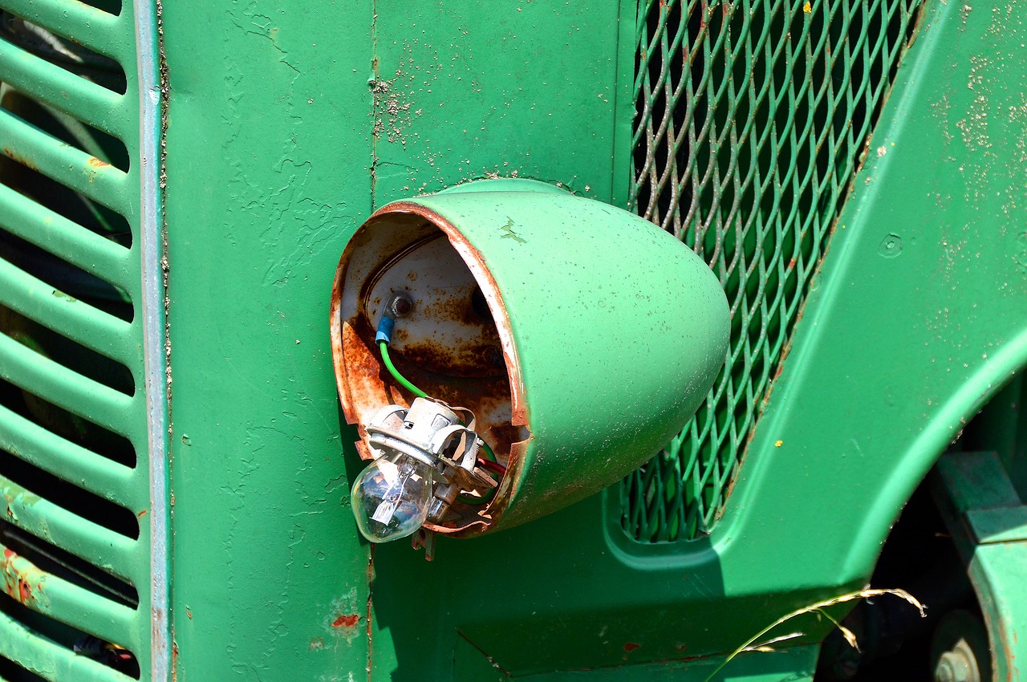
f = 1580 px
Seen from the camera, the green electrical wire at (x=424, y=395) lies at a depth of 748mm.
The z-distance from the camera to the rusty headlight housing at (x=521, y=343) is 664mm.
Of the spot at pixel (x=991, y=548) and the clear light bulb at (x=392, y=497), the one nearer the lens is the clear light bulb at (x=392, y=497).
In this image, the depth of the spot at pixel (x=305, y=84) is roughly 740mm.
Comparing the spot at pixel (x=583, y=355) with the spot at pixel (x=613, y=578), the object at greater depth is the spot at pixel (x=613, y=578).
